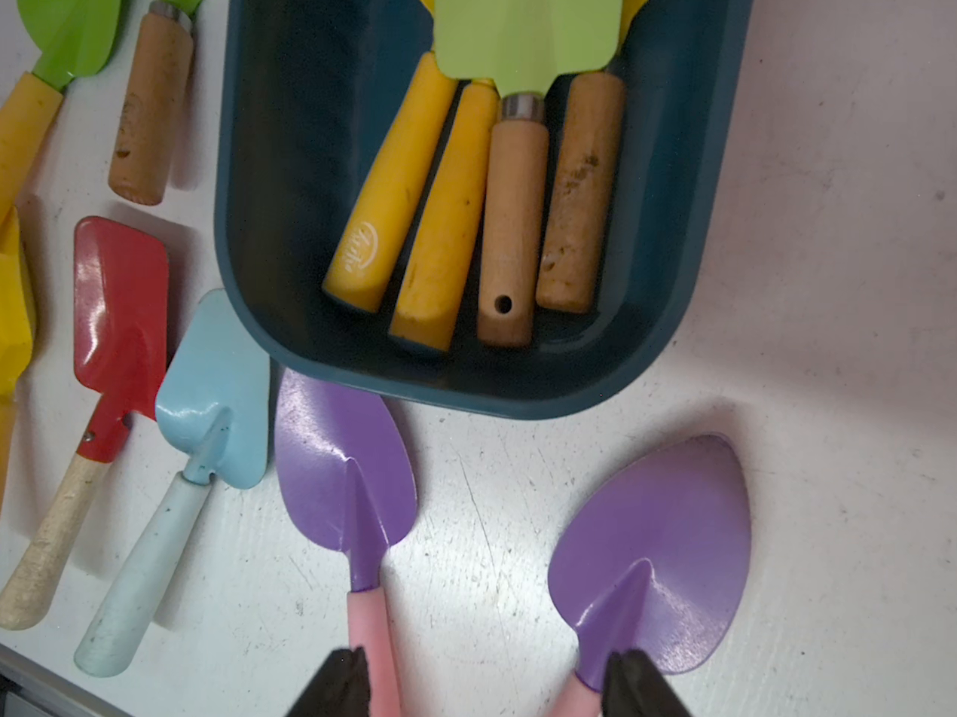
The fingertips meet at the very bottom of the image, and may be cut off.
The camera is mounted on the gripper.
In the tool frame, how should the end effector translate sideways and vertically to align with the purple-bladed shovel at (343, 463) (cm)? left by 7.7 cm, down by 5.1 cm
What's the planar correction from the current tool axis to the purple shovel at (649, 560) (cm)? right by 6.1 cm, down by 6.3 cm
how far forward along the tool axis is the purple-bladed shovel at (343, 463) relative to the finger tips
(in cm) 14.3 cm
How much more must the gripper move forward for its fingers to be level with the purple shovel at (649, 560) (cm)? 9.5 cm
